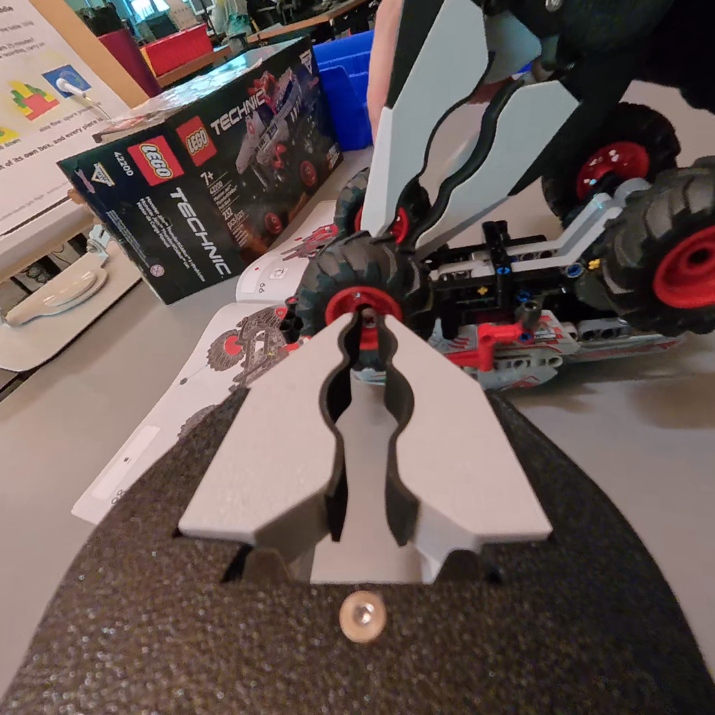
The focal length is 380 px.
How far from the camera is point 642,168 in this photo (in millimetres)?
172

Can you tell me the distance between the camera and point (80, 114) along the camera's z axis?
0.37 m

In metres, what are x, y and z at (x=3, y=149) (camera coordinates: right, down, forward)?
(-0.296, -0.174, 0.326)

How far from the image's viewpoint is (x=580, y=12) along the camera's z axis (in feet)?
0.42

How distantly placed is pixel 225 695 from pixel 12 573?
27.0 centimetres

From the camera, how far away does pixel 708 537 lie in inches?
5.69

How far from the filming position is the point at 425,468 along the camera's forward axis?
75 millimetres

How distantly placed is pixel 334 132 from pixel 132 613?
1.864ft

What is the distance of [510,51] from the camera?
150 millimetres

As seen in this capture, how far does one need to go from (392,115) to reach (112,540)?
159mm

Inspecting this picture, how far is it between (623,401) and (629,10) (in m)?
0.16

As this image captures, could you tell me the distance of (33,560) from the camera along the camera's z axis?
22.4 cm

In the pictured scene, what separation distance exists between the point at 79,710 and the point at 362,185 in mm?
211

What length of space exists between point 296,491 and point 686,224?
0.13 meters

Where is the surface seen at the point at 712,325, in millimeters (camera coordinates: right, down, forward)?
(127, -11, 130)

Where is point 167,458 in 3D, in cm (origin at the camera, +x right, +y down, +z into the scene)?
(-3.9, 2.1, 7.8)

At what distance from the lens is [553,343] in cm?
17.5

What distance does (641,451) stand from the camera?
0.17 meters
